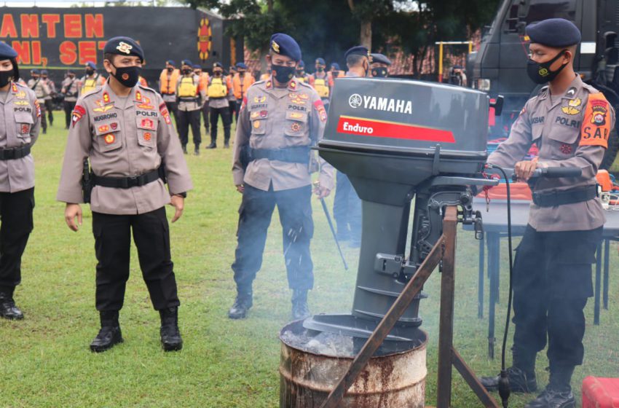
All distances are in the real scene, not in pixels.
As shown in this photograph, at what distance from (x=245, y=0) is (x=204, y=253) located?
92.1 ft

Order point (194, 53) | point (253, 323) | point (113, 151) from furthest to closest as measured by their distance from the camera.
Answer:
point (194, 53)
point (253, 323)
point (113, 151)

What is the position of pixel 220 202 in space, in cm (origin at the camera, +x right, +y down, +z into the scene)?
(-120, -1, 1001)

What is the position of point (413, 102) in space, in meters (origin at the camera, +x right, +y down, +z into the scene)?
(0.40, -0.39, 2.85)

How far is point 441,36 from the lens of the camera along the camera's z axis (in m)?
31.9

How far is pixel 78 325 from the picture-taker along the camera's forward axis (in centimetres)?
505

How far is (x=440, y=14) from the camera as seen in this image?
104ft

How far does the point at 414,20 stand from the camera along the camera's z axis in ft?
107

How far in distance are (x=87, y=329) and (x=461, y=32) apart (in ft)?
96.9

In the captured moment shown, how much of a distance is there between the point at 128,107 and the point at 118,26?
28293 mm

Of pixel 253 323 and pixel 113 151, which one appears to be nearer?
pixel 113 151

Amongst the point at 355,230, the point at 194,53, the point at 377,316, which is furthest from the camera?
the point at 194,53

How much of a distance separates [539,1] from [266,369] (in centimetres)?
835

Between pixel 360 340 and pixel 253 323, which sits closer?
pixel 360 340

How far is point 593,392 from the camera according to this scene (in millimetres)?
2994

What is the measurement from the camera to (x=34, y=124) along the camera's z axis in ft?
18.1

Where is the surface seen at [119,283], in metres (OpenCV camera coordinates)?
(-1.17, 0.48, 4.56)

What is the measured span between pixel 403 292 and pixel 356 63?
4.93 metres

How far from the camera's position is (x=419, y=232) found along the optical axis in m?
2.83

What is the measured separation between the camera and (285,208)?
5.06 meters

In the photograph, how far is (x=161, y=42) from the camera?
30500 millimetres

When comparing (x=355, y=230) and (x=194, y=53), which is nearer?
(x=355, y=230)

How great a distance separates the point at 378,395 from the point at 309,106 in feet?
8.58
